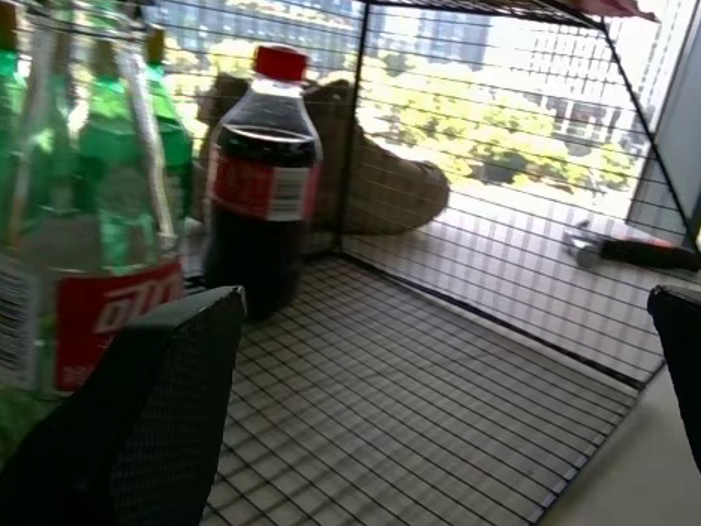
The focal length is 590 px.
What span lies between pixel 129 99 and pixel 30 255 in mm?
58

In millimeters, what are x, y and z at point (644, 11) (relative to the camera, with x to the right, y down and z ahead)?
(152, -130, 292)

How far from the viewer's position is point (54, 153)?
189 mm

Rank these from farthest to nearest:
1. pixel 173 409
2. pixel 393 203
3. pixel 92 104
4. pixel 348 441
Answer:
1. pixel 393 203
2. pixel 348 441
3. pixel 92 104
4. pixel 173 409

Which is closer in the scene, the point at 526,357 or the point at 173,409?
the point at 173,409

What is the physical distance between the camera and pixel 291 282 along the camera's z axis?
368mm

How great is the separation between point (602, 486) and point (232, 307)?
0.781 feet

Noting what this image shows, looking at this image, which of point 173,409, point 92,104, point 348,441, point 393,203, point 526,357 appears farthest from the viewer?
point 393,203

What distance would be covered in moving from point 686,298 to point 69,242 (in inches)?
6.91

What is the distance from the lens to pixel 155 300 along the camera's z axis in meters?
0.213

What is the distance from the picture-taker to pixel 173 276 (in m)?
0.217

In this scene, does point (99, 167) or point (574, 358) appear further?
point (574, 358)

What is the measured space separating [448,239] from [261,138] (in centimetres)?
30.0

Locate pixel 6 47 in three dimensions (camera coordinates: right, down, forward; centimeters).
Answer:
(-13.4, -8.5, 24.1)

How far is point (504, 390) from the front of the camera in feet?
1.101

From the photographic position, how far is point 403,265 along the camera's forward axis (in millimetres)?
493

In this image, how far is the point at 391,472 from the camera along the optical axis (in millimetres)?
257

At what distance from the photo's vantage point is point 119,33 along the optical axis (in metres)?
0.190

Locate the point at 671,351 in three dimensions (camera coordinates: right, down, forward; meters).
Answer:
(0.053, 0.014, 0.093)

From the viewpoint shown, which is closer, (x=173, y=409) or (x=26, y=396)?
(x=173, y=409)

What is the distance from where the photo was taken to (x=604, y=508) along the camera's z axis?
0.830 ft

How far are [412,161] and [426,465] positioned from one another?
36.0cm

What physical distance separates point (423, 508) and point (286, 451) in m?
0.064
